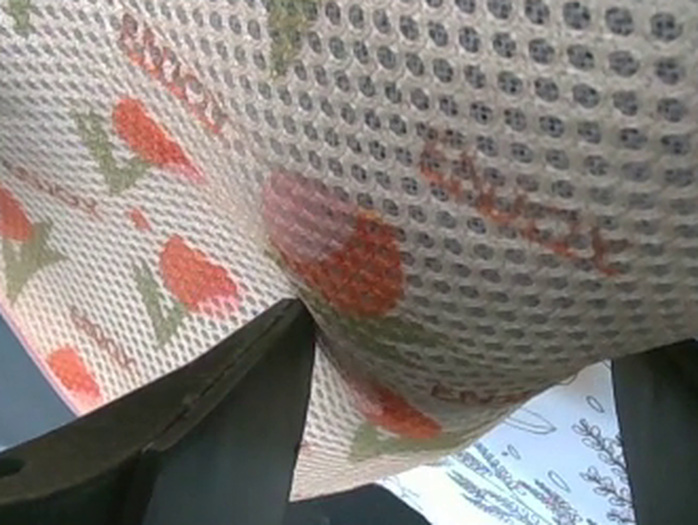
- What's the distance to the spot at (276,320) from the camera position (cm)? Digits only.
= 13.4
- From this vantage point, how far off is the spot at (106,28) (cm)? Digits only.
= 11.7
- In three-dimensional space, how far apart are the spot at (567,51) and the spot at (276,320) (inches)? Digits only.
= 3.1
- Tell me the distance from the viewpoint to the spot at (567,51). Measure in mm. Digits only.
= 65
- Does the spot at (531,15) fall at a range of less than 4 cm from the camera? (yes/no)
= no
